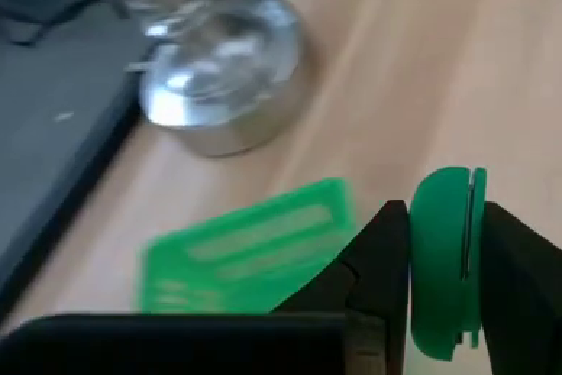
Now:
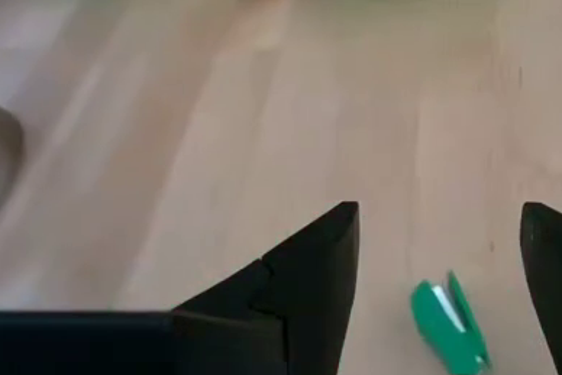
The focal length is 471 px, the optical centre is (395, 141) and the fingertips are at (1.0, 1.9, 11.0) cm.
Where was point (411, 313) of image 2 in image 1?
out of view
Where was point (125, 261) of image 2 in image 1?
[413, 168]
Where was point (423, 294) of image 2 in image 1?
out of view
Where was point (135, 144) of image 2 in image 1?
[413, 71]
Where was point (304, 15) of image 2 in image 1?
out of view
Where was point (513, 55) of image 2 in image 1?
out of view
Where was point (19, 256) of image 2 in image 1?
[324, 153]
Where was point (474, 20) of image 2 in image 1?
out of view
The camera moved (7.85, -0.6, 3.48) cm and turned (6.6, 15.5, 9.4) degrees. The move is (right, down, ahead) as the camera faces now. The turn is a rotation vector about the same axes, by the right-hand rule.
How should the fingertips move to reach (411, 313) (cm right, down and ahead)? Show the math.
Match in image 1: out of view, so can't triangulate
Depth by eye ≈ 20.3 cm
Right of the camera = (x - centre x) × depth / focal length = (411 - 395) × 20.3 / 471 = 0.7 cm
Down from the camera = (y - centre y) × depth / focal length = (313 - 141) × 20.3 / 471 = 7.4 cm
Offset = (right, down, depth) - fingertips = (0.7, 7.4, 20.3) - (1.0, 1.9, 11.0) = (-0.3, 5.5, 9.3) cm
Would closing now pinch that exact spot? no
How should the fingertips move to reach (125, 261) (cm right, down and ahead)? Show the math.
Match in image 1: (413, 168)
Lens distortion: small
Corrected for the turn = (413, 168) rotated by (-6.6, -15.5, -9.4) degrees = (292, 232)
Shift in x = 292 - 125 = 167 px
Pixels from centre = 292 - 395 = -103 px
Depth = (focal length × move right - pixels from centre × move ahead) / shift = (471 × 7.85 - (-103) × 3.48) / 167 = (3697.35 - (-358.44)) / 167 = 4055.79 / 167 = 24.3 cm
Right of the camera ≈ -14.1 cm
Down from the camera ≈ 6.3 cm
Offset = (right, down, depth) - fingertips = (-14.1, 6.3, 24.3) - (1.0, 1.9, 11.0) = (-15.1, 4.4, 13.3) cm
Would closing now pinch that exact spot? no
